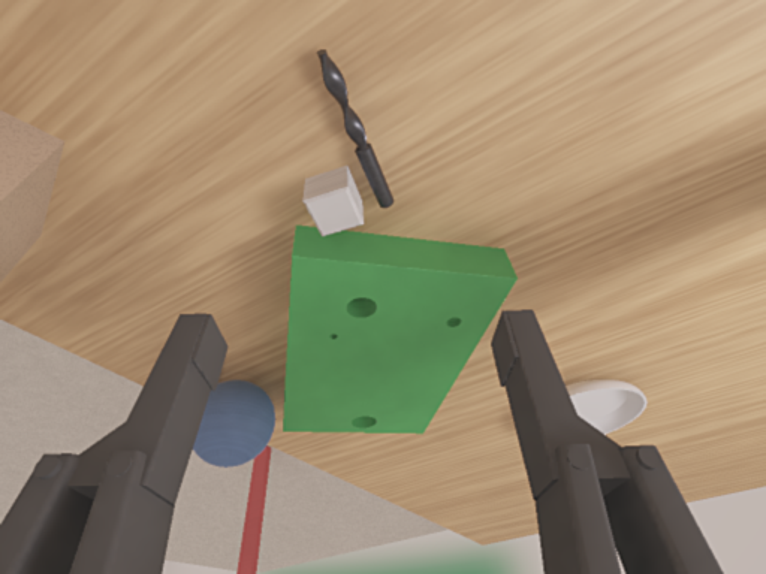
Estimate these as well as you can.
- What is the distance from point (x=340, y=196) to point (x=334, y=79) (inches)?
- ~2 inches.
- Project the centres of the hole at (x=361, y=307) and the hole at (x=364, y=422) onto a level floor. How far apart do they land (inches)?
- ~6 inches.
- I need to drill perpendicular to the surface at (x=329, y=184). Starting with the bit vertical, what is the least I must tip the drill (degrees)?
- ~89 deg.
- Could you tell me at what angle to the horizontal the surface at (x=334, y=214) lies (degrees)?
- ~0 deg.
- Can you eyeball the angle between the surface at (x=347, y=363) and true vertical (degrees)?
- ~90 deg.
